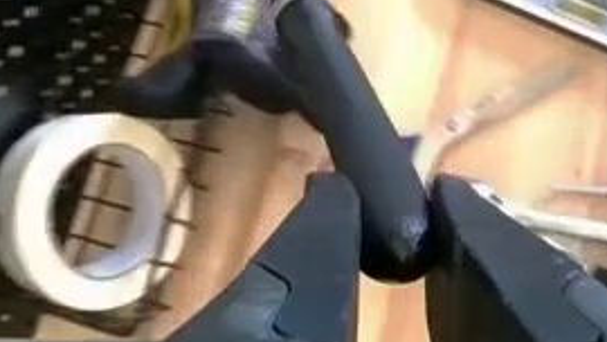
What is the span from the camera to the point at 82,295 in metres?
0.42

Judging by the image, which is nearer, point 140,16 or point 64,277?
point 64,277

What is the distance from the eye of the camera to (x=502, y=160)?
0.47m

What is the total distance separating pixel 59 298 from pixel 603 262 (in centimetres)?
31.7

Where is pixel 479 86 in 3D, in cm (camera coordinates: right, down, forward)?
(11.9, -5.7, 48.5)

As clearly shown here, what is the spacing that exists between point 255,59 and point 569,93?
206 mm

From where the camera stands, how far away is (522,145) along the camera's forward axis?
0.47 meters

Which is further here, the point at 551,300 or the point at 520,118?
the point at 520,118

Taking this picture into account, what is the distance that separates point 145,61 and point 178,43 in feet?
0.16

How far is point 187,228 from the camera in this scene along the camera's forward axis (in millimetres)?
510

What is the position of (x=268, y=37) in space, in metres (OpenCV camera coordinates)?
(-0.021, -0.084, 0.446)

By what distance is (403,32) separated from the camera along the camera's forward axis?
1.660 ft

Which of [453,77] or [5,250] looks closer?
[5,250]

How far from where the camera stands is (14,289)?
0.44 m

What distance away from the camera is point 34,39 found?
1.397ft

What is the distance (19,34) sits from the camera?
0.41 m

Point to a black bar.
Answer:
(300, 50)

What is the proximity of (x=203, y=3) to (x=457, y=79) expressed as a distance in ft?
0.58
